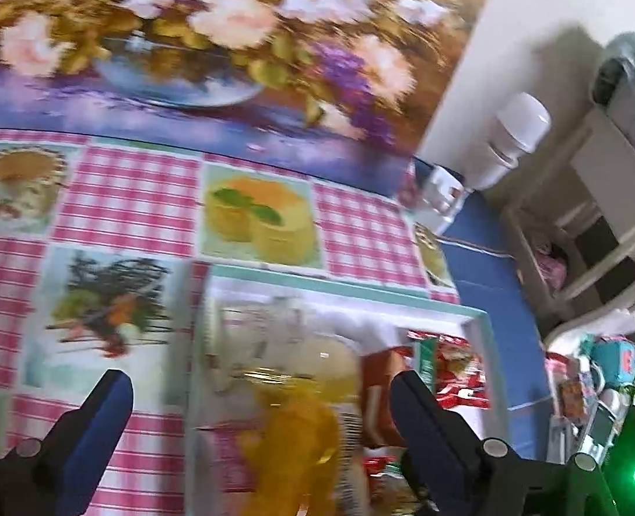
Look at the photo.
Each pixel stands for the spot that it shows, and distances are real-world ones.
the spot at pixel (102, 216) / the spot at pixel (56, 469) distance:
26.1 centimetres
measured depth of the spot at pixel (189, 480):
16.7 centimetres
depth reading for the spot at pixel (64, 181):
26.4 centimetres
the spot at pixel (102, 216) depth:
26.4 centimetres
